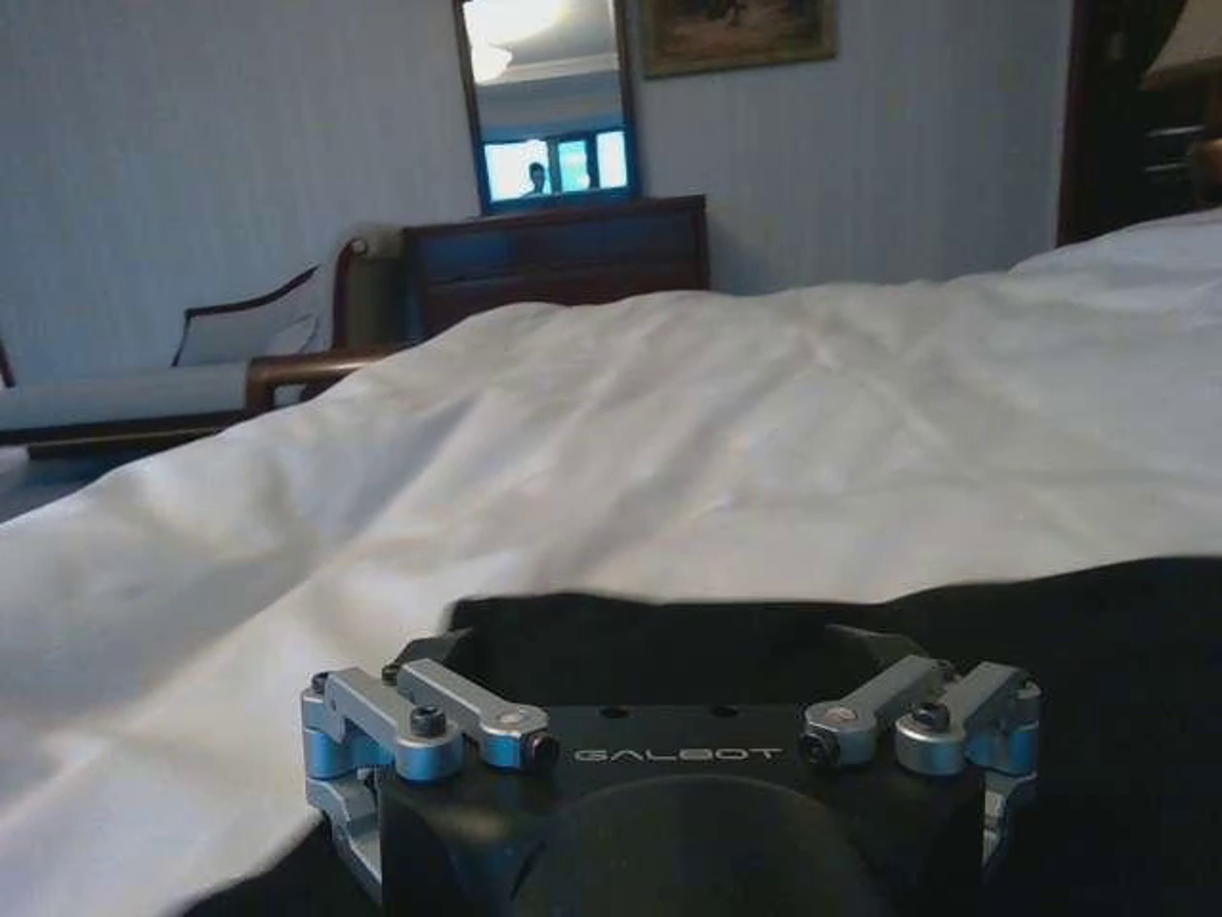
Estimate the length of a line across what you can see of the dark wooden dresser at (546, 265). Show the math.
Real size ≈ 115.3 cm
Edges: (407, 284), (706, 244)
Size in the image = √((706 - 407)² + (284 - 244)²) = 302 px
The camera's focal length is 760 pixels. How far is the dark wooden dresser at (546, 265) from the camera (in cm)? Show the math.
Depth = focal length × real size / size in the image = 760 × 115.3 / 302 = 290.2 cm
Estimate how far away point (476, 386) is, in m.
0.625
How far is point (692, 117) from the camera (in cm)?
317.4
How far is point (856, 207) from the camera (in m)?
3.264
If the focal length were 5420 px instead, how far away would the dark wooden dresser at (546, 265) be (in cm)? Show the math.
Depth = focal length × real size / size in the image = 5420 × 115.3 / 302 = 2069.3 cm
